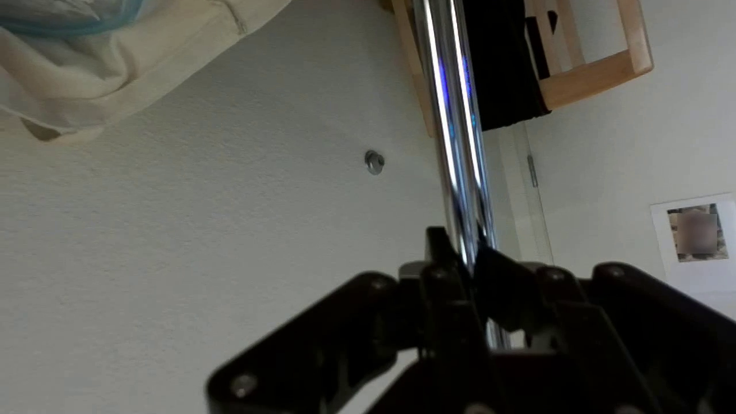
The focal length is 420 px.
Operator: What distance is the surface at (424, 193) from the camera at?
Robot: Approx. 46.2 inches
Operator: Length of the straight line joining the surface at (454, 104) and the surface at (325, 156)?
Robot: Approx. 29.7 inches
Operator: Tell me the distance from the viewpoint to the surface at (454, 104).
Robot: Approx. 6.0 inches
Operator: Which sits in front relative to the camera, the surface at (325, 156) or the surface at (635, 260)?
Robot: The surface at (325, 156)
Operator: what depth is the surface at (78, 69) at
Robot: Approx. 15.3 inches
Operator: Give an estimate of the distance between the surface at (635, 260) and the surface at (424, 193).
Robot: Approx. 34.5 inches
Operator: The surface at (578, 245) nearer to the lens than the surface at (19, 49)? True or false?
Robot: False
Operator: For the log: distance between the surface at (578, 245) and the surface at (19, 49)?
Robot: Approx. 65.9 inches
